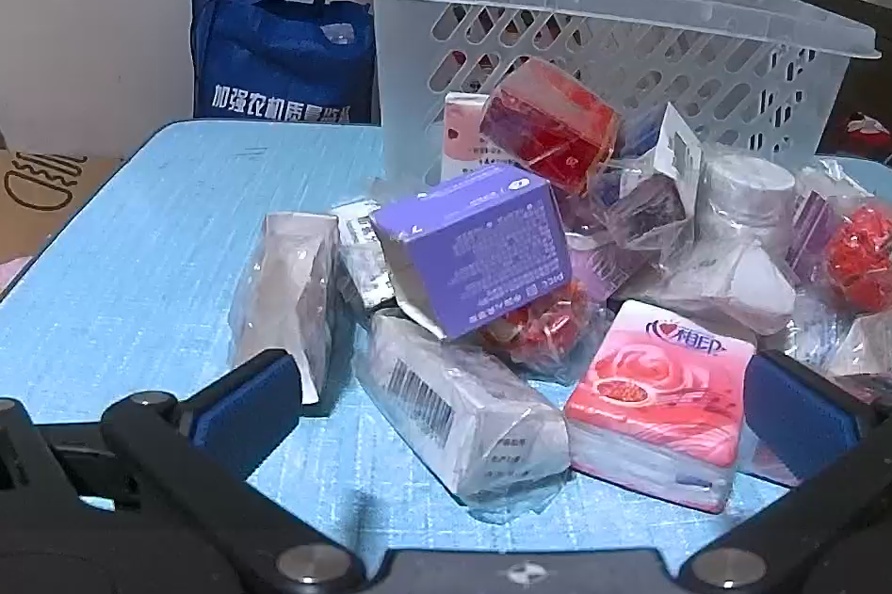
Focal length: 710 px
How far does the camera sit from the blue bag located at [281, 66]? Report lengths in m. 0.87 m
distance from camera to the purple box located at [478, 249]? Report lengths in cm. 23 cm
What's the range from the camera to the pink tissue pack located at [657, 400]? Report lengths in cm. 21 cm
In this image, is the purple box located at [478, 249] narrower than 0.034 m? no
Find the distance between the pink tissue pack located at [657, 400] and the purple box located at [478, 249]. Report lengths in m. 0.07 m
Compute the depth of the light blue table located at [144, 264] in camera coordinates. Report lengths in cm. 30 cm
